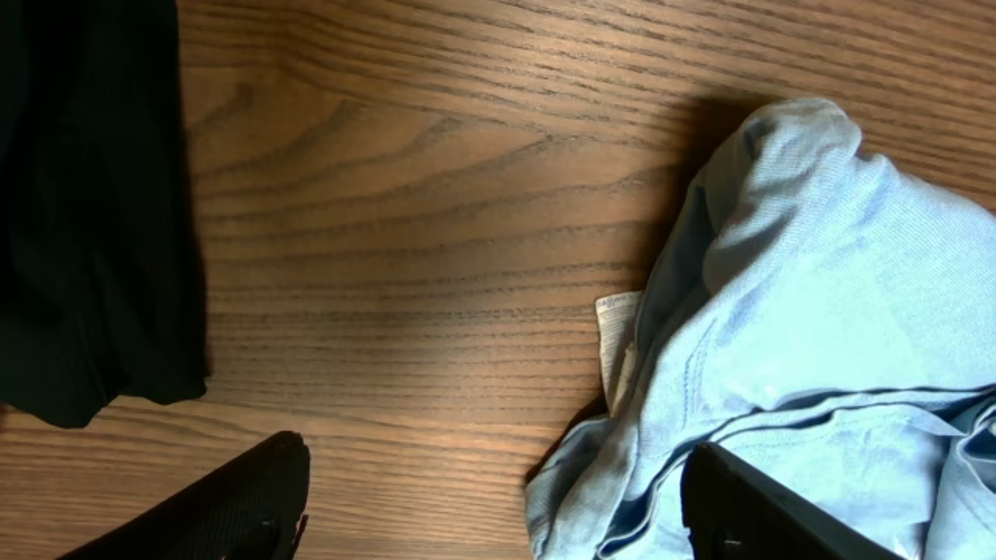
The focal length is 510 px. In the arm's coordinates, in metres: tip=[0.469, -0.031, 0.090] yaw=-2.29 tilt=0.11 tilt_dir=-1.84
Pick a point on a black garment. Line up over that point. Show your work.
Black garment: pixel (101, 280)
Going straight down, the gripper lands at: (471, 271)
Offset right in the picture: about -0.109 m
Offset up in the picture: about 0.009 m
Picture right, in the arm's axes = (cos(yaw), sin(yaw)) = (cos(-2.29), sin(-2.29)) = (-0.659, -0.752)
Picture up, in the arm's axes = (-sin(yaw), cos(yaw)) = (0.752, -0.659)
Move = offset right * picture right + offset up * picture up = -0.109 * (-0.659, -0.752) + 0.009 * (0.752, -0.659) = (0.079, 0.076) m
Target = tip + move = (0.469, -0.031) + (0.079, 0.076) = (0.548, 0.045) m
Length of the move = sqrt(0.079^2 + 0.076^2) = 0.110 m
Lined up before moving (within 0.02 m)? 0.110 >= 0.02, so no
